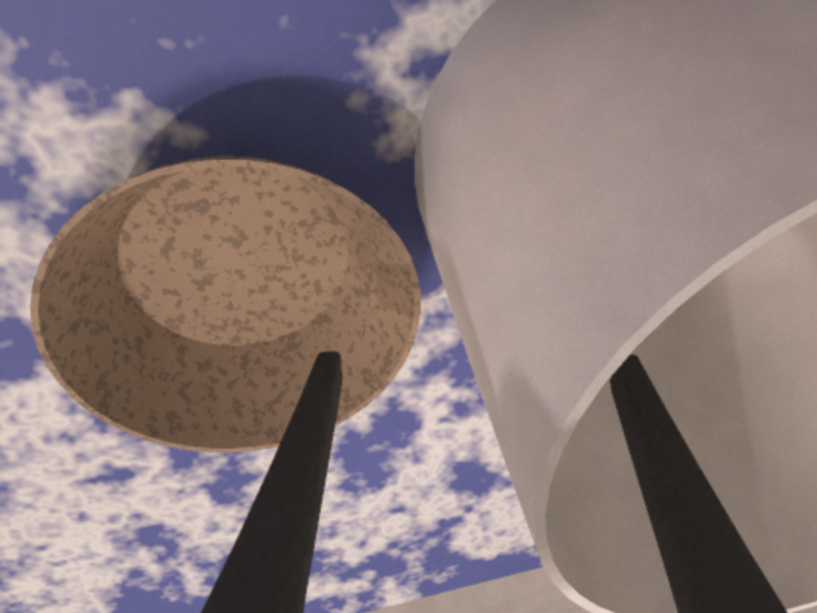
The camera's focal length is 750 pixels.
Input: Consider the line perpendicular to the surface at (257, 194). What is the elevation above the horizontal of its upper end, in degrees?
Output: 90°
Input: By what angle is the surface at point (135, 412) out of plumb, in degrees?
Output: 24°
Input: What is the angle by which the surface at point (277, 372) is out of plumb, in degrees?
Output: 28°
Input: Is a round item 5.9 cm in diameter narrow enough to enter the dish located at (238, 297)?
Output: yes
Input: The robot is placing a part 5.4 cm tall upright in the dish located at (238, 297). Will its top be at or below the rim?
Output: no
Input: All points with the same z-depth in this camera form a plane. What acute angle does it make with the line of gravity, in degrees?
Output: 50°
